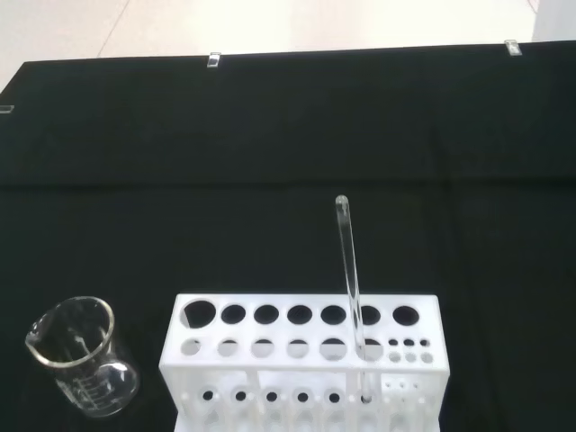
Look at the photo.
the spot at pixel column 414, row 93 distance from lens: 0.844 m.
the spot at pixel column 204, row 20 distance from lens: 2.425 m.
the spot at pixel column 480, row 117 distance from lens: 0.788 m.
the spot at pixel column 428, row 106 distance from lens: 0.816 m.
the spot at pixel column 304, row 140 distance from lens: 0.778 m.
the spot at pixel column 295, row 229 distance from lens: 0.655 m.
